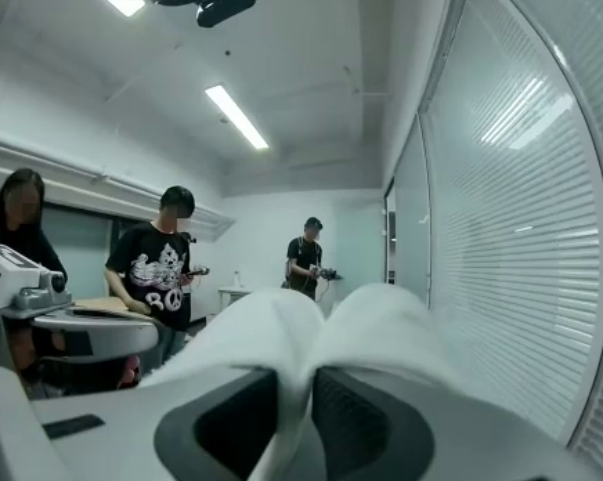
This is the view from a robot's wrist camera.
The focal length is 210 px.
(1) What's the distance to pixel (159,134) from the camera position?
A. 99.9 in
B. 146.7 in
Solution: A
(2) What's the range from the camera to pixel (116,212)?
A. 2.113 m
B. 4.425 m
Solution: A
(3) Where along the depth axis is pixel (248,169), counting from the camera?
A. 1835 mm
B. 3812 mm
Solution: B
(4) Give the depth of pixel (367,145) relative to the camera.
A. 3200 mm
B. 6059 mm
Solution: A
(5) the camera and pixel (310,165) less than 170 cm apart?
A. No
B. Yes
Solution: A
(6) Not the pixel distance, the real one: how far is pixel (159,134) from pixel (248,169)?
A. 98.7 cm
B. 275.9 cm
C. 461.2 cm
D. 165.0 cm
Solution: D
